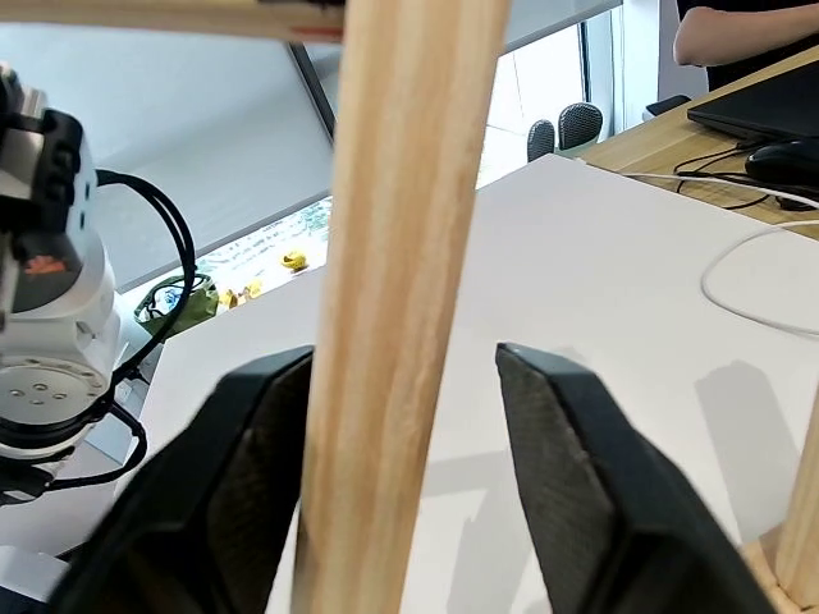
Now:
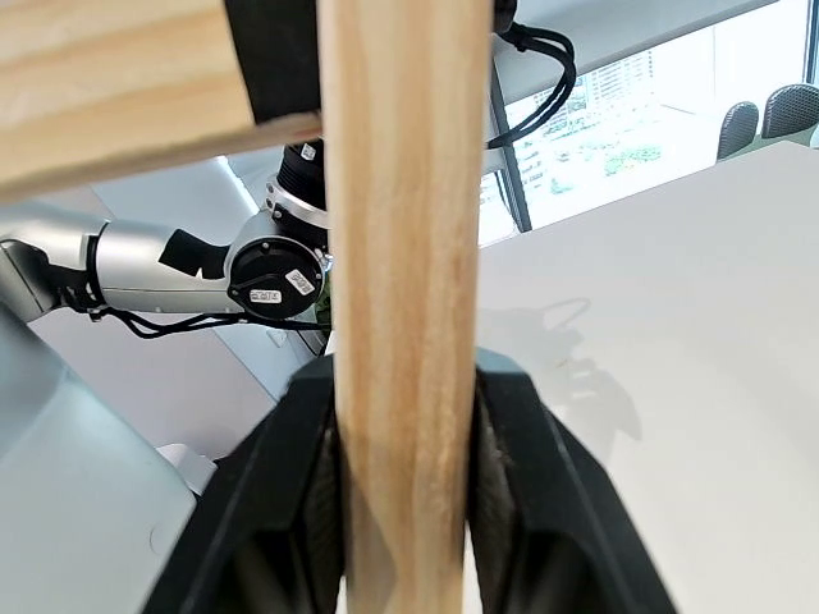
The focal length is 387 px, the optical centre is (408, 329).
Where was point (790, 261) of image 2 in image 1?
[547, 255]
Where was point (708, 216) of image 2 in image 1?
[492, 223]
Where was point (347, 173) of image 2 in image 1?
moved
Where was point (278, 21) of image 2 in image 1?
moved
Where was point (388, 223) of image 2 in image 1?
moved
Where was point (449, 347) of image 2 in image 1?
moved
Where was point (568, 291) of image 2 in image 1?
hidden
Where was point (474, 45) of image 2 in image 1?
moved
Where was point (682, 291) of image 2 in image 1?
[472, 290]
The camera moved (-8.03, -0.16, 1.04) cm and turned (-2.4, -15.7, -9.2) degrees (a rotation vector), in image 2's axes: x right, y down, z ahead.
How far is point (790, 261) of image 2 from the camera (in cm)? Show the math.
In image 1: (547, 255)
Lens distortion: small
Without the rotation = (547, 255) rotated by (2.4, 15.7, 9.2) degrees = (699, 261)
Parallax in x = 699 - 790 = -91 px
Pixels from centre = 699 - 408 = 291 px
Depth = (focal length * move right - pixels from centre * move ahead) / parallax = (387 * (-8.03) - 291 * 1.04) / (-91) = (-3107.61 - 302.64) / (-91) = -3410.25 / (-91) = 37.5 cm
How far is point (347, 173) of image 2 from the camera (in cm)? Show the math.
In image 1: it moved, so can't triangulate
Depth ~ 6.0 cm
